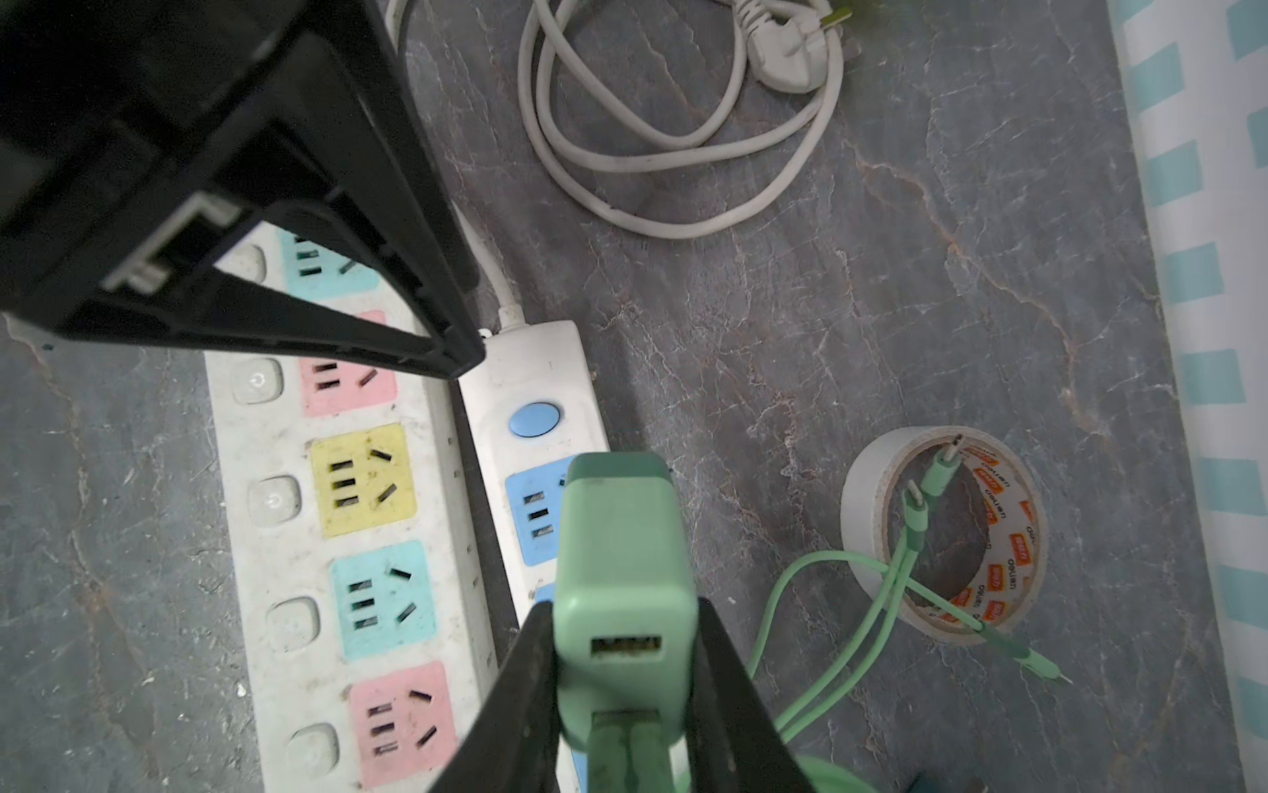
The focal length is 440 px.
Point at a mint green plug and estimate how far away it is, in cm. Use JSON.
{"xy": [627, 606], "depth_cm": 8.2}
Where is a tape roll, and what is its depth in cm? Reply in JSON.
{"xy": [1001, 593], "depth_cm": 21.2}
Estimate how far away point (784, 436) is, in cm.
22.3
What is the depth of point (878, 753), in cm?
21.4
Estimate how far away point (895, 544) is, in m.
0.223
